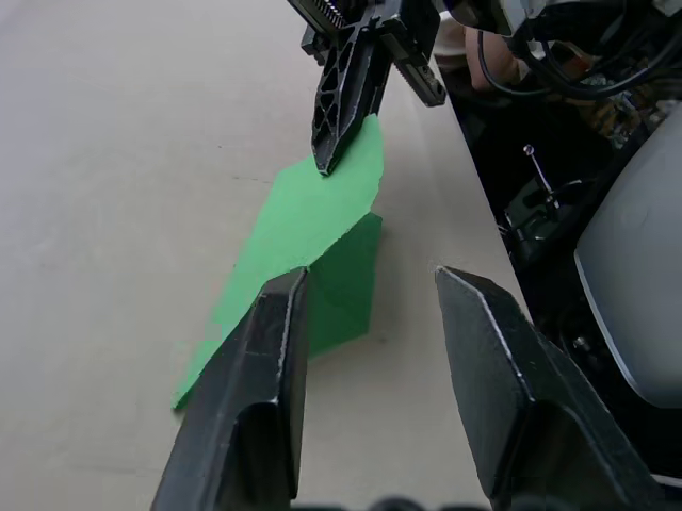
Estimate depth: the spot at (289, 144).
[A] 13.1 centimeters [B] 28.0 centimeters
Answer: B
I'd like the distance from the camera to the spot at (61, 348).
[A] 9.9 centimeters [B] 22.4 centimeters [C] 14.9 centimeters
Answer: C
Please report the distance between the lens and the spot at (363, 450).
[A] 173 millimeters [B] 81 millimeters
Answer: A
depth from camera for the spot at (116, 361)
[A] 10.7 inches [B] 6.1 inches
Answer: B
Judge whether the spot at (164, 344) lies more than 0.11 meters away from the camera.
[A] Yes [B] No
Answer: A
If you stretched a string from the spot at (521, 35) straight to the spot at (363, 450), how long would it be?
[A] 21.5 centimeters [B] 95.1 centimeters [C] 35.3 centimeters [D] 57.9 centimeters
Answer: A
